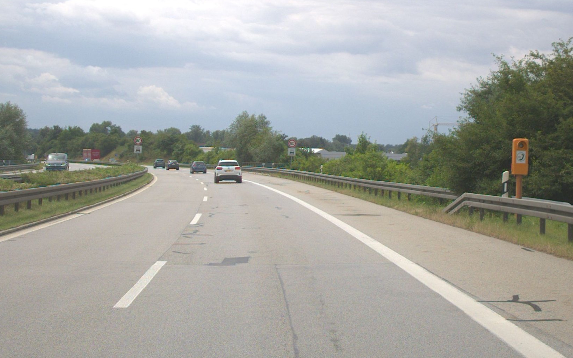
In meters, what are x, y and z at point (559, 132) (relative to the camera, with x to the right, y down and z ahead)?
(7.27, -1.23, 32.04)

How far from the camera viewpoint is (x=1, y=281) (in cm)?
1590

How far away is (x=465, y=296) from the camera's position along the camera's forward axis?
13743 mm

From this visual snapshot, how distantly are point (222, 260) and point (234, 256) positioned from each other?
0.96 metres

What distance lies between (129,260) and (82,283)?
12.6ft

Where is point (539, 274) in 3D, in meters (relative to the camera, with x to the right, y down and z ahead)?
(3.46, 1.30, 16.50)

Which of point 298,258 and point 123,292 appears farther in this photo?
point 298,258

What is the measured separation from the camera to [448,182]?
38678 millimetres

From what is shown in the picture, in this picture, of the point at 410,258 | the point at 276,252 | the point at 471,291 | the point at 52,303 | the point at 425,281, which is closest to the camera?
the point at 52,303

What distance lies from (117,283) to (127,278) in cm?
69

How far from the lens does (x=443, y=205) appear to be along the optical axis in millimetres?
33091

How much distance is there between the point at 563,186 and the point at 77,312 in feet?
65.8

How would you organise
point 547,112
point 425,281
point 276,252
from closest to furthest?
point 425,281, point 276,252, point 547,112

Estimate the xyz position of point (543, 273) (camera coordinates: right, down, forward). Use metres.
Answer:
(3.53, 1.29, 16.52)

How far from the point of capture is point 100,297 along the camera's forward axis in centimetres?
1388

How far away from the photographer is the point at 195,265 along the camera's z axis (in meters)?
18.4

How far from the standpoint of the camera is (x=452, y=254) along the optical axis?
19950mm

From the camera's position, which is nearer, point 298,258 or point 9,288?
point 9,288

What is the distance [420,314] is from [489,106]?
3054 centimetres

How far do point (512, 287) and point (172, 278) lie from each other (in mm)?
4561

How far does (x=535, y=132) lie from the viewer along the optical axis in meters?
31.6

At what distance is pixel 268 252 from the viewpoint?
68.1 ft

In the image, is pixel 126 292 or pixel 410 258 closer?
pixel 126 292
